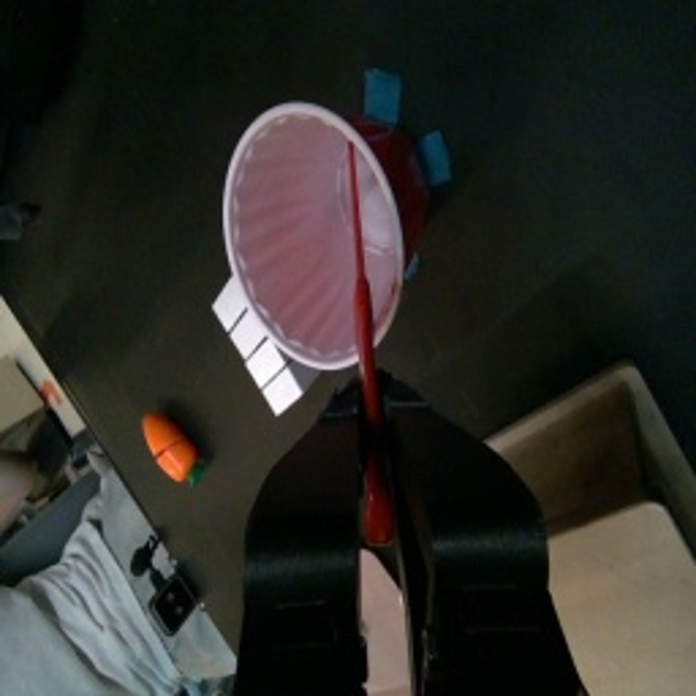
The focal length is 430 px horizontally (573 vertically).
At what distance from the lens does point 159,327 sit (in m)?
0.449

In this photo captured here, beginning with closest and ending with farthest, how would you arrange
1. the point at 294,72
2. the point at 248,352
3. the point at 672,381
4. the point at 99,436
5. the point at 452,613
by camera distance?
the point at 452,613
the point at 672,381
the point at 294,72
the point at 248,352
the point at 99,436

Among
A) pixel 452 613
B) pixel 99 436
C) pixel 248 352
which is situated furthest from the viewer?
pixel 99 436

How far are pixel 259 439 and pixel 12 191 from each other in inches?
14.23

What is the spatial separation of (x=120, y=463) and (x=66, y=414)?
463 mm

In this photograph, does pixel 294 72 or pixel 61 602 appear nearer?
pixel 294 72

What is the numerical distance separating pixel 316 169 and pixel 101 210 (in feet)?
0.927

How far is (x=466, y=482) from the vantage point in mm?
83

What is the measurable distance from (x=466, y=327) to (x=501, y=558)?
24.3cm

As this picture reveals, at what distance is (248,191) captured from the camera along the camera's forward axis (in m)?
0.227

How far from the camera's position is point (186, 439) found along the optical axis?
478 mm

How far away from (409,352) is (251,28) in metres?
0.210

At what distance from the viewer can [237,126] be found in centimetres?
33.2

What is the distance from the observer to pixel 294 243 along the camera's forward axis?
10.49 inches

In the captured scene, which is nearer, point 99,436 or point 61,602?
point 99,436

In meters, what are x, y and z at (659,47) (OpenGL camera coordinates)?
(0.156, 0.112, -0.213)

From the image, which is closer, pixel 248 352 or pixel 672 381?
pixel 672 381

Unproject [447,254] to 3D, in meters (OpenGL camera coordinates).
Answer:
(0.067, 0.047, -0.294)

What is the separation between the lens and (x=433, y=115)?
270 millimetres

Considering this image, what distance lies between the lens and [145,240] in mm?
416

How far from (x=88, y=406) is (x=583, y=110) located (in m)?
0.603

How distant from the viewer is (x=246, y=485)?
47.0 centimetres

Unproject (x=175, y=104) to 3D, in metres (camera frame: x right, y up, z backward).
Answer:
(-0.144, 0.149, -0.350)
